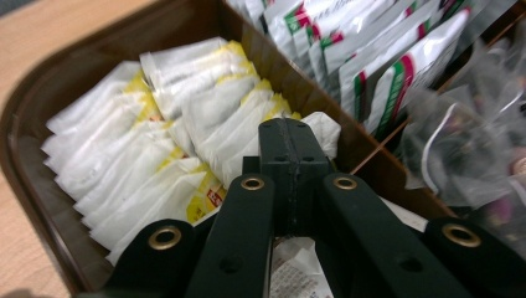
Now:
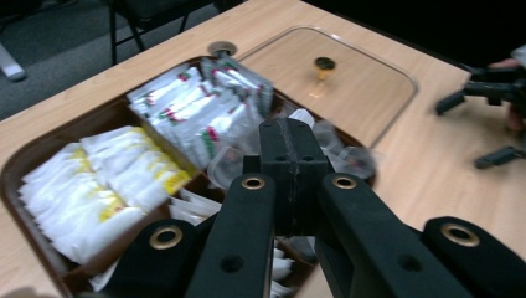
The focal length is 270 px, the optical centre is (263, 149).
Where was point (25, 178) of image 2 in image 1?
[51, 123]
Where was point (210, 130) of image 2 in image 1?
[406, 64]
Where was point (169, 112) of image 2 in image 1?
[303, 16]
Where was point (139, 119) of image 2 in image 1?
[243, 28]
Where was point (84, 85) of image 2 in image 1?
out of view
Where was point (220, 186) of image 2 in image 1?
[435, 190]
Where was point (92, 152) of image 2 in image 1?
[160, 82]
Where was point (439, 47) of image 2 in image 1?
out of view
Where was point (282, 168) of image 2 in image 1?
on the gripper
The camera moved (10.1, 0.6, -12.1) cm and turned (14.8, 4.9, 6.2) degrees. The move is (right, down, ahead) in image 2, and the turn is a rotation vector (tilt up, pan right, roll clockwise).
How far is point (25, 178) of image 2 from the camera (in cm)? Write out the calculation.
Match in image 1: (51, 123)
Lens distortion: small
With the camera's turn undone = (51, 123) rotated by (-14.8, -4.9, -6.2) degrees = (8, 221)
Shift in y = 221 - 178 = 43 px
Pixels from centre = 221 - 149 = 72 px
Depth = (focal length × move down - pixels from centre × move ahead) / shift = (270 × 0.6 - 72 × (-12.1)) / 43 = (162 - (-871.2)) / 43 = 1033.2 / 43 = 24.0 cm
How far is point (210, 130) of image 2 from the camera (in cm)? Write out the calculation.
Match in image 1: (406, 64)
Lens distortion: small
With the camera's turn undone = (406, 64) rotated by (-14.8, -4.9, -6.2) degrees = (366, 126)
Shift in x = 366 - 210 = 156 px
Pixels from centre = 366 - 263 = 103 px
Depth = (focal length × move right - pixels from centre × move ahead) / shift = (270 × 10.1 - 103 × (-12.1)) / 156 = (2727 - (-1246.3)) / 156 = 3973.3 / 156 = 25.5 cm
